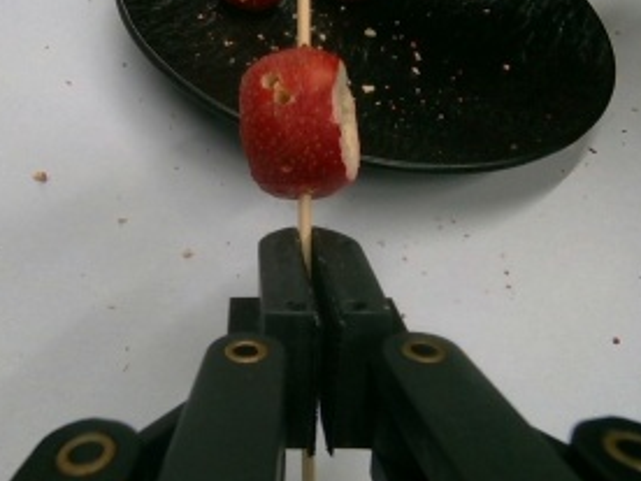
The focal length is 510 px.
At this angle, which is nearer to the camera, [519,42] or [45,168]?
[45,168]

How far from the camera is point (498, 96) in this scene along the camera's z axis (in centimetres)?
20.8

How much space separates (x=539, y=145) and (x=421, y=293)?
0.067 metres

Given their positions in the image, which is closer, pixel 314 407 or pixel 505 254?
pixel 314 407

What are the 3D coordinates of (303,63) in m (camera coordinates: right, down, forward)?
(-0.003, -0.029, 0.082)

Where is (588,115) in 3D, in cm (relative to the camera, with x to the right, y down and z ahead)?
(9.6, -4.6, 19.6)

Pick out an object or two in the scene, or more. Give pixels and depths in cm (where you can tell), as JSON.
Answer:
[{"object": "plate", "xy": [502, 77], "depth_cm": 21.7}, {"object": "skewer", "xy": [300, 212]}]

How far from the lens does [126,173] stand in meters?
0.163

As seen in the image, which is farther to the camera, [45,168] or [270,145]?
[45,168]

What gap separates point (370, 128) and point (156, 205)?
0.257 ft

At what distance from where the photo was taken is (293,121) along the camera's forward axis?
0.081 meters

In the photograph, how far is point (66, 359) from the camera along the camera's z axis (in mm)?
125

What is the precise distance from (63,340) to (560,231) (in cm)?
16.8

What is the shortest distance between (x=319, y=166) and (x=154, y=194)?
0.308 feet

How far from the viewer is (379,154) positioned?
0.528 ft

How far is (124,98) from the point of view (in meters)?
0.182

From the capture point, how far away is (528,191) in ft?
0.652

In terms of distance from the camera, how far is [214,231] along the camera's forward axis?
0.158m
